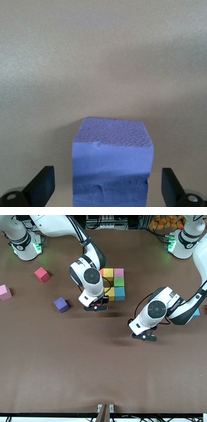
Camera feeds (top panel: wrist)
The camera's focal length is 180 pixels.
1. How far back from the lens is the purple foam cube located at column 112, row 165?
5.2 inches.
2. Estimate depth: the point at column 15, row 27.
6.8 inches.
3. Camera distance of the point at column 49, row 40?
6.8 inches.
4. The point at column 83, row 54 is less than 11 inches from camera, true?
Yes.
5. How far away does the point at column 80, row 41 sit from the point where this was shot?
6.7 inches.
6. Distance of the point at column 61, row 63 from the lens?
7.0 inches.
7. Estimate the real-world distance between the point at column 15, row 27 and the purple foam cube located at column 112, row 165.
5.8 inches.
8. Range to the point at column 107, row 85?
7.0 inches.
